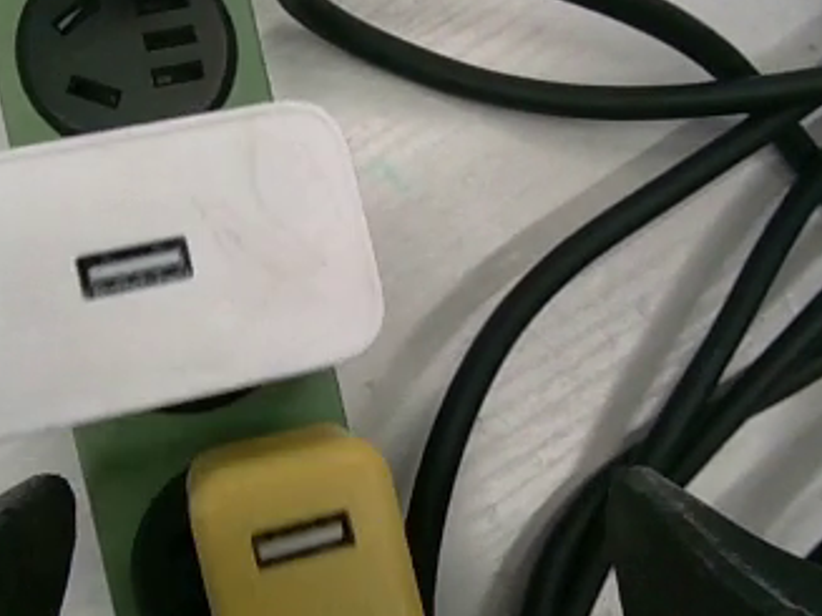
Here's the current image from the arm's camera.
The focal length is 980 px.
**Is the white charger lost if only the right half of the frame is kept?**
yes

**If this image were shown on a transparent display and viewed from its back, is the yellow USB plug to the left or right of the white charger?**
left

